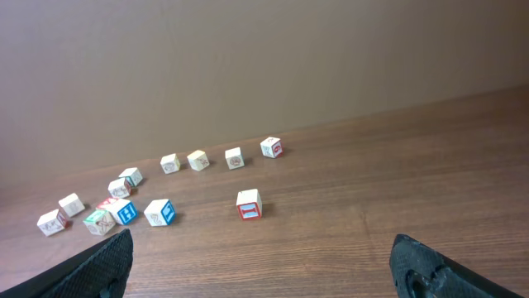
| jaw tips to the sketch cube near [100, 223] forward along the gripper's pointing direction | 27.0 cm |
| end effector lateral offset to the sketch cube near [100, 223] | left 26.5 cm |
